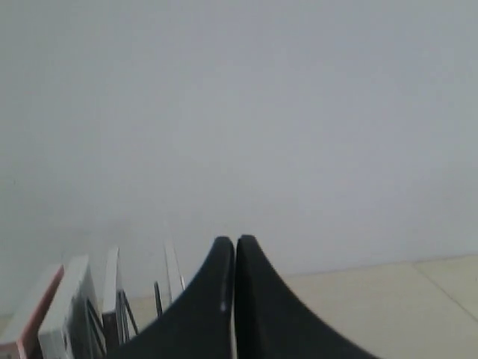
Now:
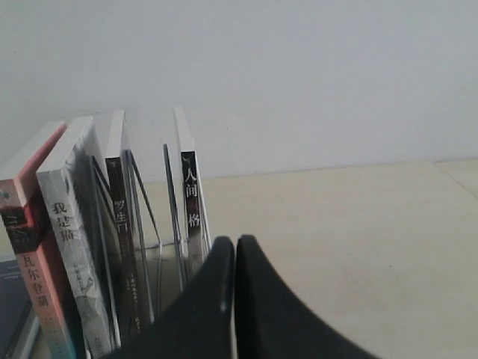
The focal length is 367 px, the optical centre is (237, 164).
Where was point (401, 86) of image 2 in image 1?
[371, 195]
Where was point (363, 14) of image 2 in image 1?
[329, 137]
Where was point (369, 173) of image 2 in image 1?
[352, 277]
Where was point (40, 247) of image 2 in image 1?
out of view
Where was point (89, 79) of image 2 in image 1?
[84, 202]
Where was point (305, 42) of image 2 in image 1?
[280, 161]
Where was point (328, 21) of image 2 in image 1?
[300, 143]
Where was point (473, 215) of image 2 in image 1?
[453, 321]
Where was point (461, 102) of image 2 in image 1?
[427, 206]
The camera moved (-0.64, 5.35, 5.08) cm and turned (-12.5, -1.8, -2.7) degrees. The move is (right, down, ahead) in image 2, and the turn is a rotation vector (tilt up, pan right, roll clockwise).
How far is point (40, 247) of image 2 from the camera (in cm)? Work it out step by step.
In image 1: out of view, so can't triangulate
Estimated depth ≈ 29.1 cm
